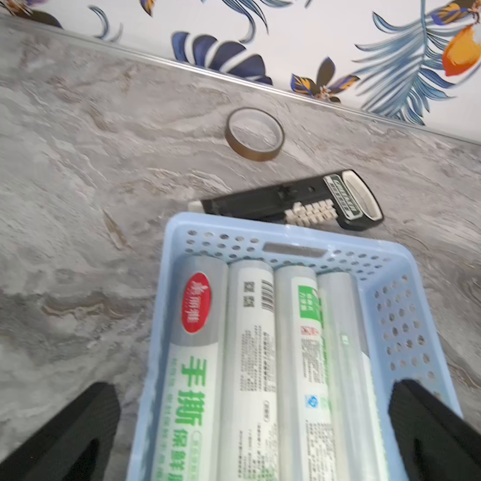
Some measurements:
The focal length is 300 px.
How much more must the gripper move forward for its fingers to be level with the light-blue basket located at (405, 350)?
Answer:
15.5 cm
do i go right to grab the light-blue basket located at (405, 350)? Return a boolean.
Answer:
true
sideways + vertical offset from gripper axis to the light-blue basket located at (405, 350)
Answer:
right 15.0 cm; down 14.4 cm
